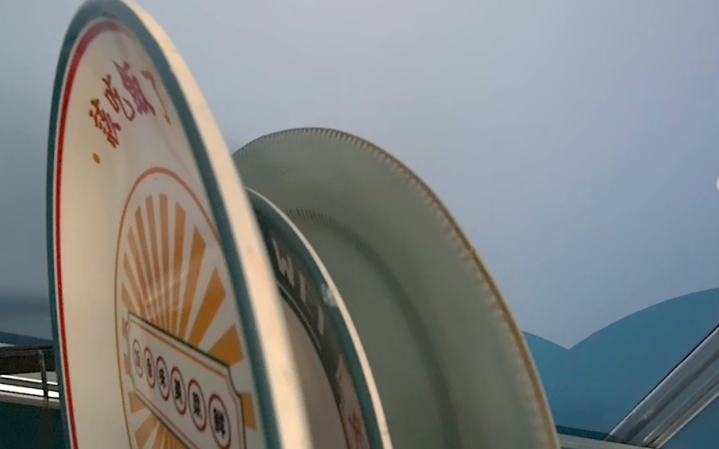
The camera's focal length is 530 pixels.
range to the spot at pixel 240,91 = 0.36 meters
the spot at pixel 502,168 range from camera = 0.46 meters
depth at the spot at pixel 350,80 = 0.38 meters
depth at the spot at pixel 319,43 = 0.36 meters
